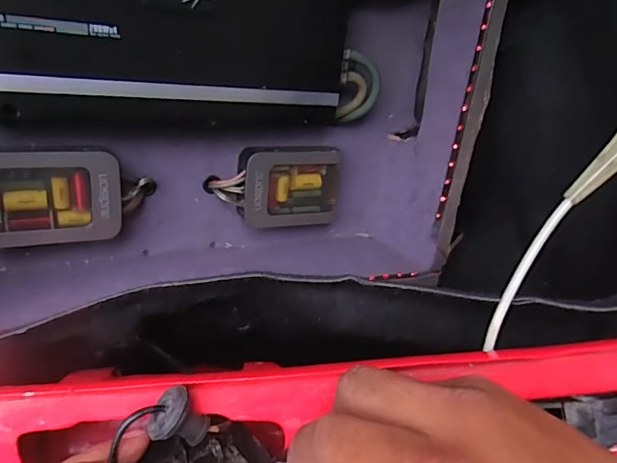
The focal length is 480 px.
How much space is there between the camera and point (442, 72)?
52.6 cm

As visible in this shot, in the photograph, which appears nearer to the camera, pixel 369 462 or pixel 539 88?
pixel 369 462

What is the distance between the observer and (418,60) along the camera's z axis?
0.602 meters

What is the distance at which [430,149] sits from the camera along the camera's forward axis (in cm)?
55.4

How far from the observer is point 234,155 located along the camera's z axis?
1.789 ft

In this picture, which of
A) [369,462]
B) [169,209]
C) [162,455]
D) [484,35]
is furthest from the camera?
[169,209]

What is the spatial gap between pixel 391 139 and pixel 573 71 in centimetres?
21.6

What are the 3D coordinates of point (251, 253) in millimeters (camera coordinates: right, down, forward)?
(-68, 26, 562)

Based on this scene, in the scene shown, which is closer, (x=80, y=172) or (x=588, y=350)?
(x=588, y=350)

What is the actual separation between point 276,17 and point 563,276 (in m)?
0.373

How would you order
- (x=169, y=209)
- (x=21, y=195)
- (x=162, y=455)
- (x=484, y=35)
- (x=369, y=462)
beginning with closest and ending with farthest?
(x=369, y=462), (x=162, y=455), (x=21, y=195), (x=484, y=35), (x=169, y=209)

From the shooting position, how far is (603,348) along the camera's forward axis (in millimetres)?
278

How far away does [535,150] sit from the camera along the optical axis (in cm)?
48.7

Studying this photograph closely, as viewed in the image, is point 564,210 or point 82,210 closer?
point 564,210

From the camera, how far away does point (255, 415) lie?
0.843 feet

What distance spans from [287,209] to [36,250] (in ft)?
0.919

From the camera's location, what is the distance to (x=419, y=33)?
589 millimetres

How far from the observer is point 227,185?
543 mm

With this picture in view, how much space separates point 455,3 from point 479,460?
1.516ft

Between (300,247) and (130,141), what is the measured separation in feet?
0.784

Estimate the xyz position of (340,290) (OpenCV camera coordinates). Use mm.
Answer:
(19, 36, 293)

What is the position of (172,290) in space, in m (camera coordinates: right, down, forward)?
(-0.078, 0.033, 0.269)

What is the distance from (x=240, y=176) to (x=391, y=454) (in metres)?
0.405
